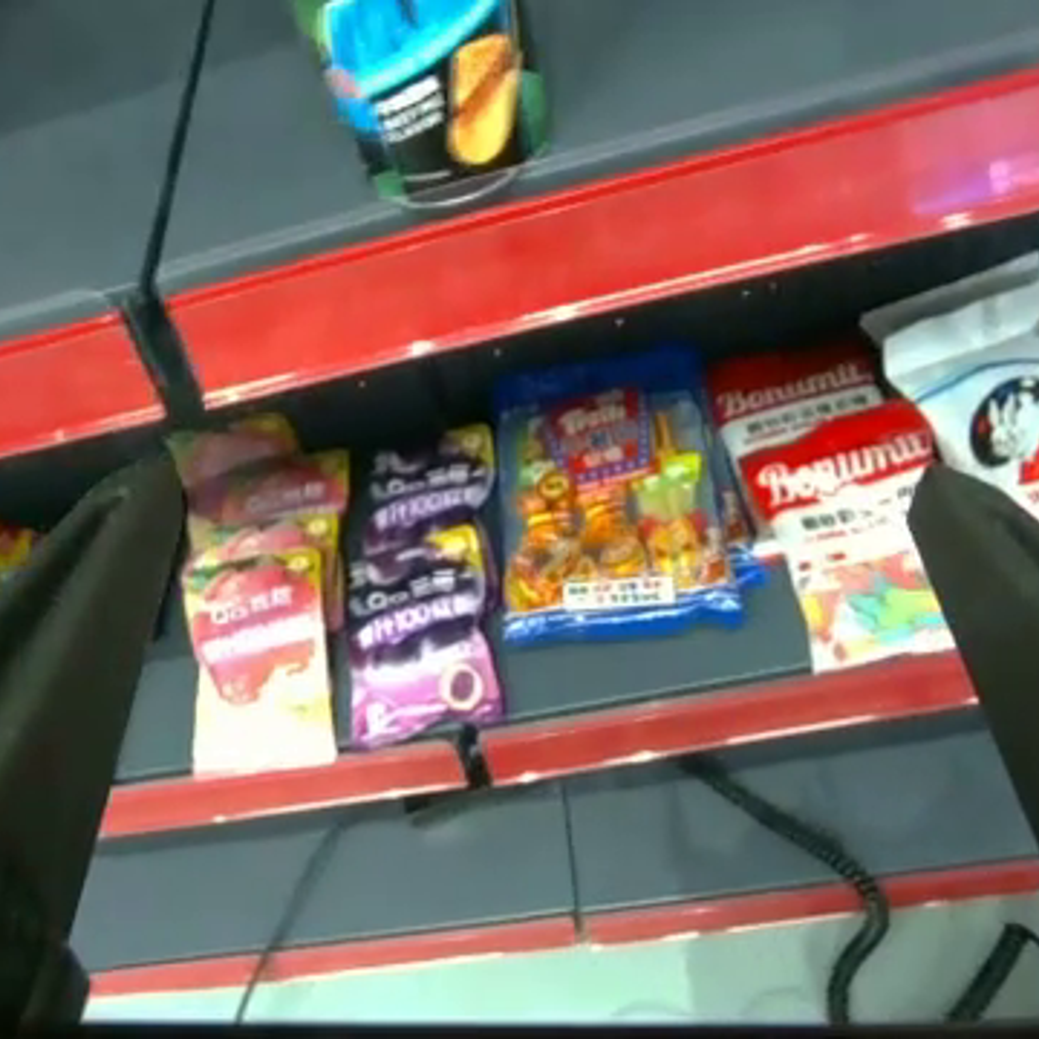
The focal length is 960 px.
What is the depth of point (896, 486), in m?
0.630
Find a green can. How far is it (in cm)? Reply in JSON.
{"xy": [428, 59], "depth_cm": 26.4}
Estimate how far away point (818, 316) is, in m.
0.749
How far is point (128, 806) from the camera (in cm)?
73.3
